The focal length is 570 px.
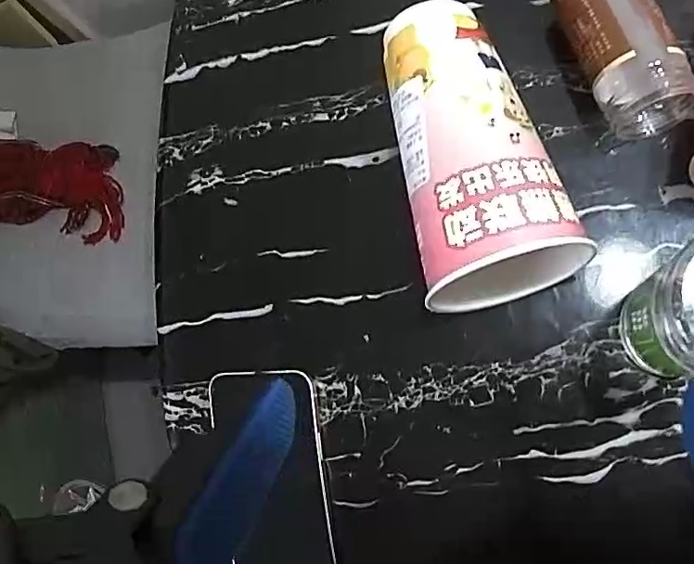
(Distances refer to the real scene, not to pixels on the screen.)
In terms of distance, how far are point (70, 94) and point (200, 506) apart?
0.946m

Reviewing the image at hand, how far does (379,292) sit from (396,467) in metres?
0.106

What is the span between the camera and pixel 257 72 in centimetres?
40.0

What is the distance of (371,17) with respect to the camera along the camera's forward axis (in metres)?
0.379

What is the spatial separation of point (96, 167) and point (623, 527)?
80.3 cm

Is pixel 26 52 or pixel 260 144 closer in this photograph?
pixel 260 144

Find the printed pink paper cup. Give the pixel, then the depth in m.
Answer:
(477,152), 0.259 m

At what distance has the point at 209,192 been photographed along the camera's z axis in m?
0.395

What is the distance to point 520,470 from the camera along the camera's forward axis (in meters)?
0.306

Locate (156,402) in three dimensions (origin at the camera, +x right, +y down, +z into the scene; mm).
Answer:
(-417, 258, 1162)

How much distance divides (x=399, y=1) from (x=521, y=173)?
0.655ft

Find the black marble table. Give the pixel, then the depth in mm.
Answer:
[333,106], 376 mm

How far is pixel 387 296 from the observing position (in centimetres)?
34.4

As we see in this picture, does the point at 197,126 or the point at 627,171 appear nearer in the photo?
the point at 627,171

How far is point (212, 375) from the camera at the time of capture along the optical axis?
14.68 inches

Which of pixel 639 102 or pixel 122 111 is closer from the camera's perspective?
pixel 639 102

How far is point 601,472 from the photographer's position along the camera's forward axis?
291mm

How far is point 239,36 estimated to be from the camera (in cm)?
41.2

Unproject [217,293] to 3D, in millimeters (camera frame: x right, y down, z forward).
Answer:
(-88, 9, 380)
